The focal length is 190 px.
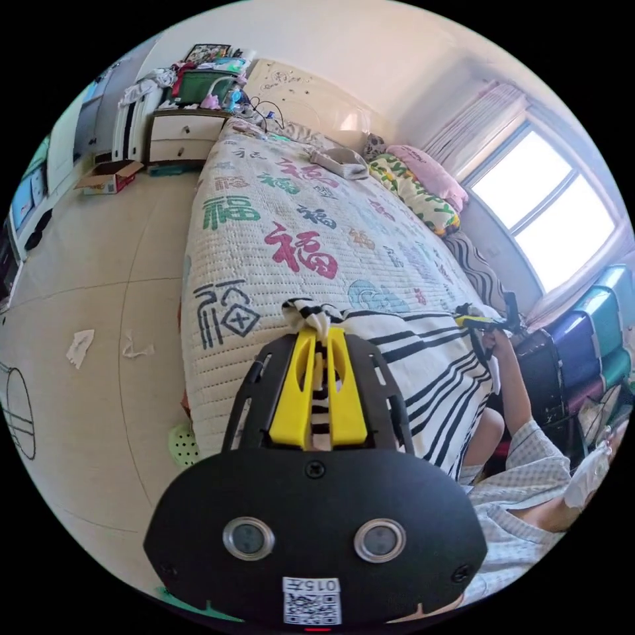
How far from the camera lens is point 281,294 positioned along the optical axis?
202 millimetres

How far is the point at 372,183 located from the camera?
2.979 ft

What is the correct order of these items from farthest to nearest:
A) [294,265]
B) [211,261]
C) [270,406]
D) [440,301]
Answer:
[440,301]
[294,265]
[211,261]
[270,406]

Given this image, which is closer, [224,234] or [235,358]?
[235,358]

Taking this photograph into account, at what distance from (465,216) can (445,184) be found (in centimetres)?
42.0

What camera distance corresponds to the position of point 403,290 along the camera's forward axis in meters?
0.37

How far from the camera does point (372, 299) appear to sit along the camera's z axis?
0.29 m

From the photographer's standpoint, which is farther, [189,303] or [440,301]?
[440,301]

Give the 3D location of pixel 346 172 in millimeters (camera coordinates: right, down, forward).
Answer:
(103, -618, 604)

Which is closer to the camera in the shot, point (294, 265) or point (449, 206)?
point (294, 265)

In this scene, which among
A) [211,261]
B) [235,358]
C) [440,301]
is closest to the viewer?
[235,358]

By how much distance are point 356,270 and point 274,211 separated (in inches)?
7.06

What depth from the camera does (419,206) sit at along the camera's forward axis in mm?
1128

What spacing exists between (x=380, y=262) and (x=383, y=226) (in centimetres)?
22.8

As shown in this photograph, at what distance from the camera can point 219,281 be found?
0.18m

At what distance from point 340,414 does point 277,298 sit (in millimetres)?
153

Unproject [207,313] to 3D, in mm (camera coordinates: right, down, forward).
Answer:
(-111, -10, 162)

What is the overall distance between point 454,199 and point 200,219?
1808 mm

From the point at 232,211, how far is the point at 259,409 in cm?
29.0

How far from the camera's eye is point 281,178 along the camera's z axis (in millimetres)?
379

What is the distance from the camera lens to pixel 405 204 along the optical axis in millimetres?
1168

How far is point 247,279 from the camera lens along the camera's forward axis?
19.1 cm

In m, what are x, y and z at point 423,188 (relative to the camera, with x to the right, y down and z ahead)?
(0.842, -1.111, 1.138)
